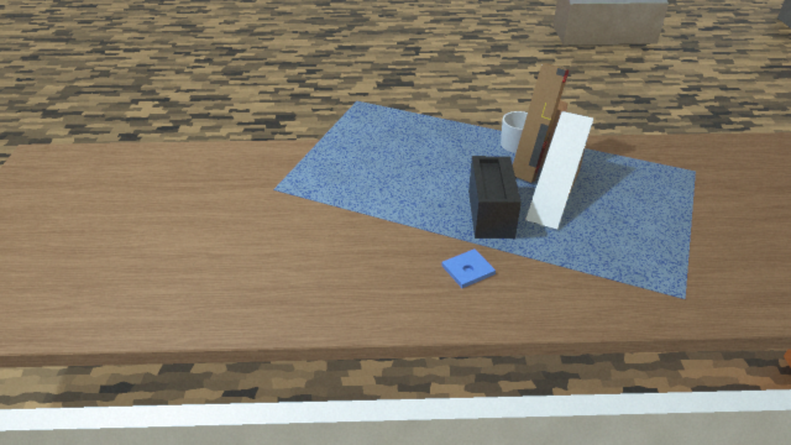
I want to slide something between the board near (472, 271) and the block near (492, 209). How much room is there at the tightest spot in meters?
About 0.033 m.
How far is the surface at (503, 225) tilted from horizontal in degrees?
About 90°.
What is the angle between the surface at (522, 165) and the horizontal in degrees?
About 71°.
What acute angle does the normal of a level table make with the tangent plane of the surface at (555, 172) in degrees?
About 54°.
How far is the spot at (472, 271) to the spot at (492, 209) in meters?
About 0.105 m.
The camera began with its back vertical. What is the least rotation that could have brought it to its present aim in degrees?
About 40°.
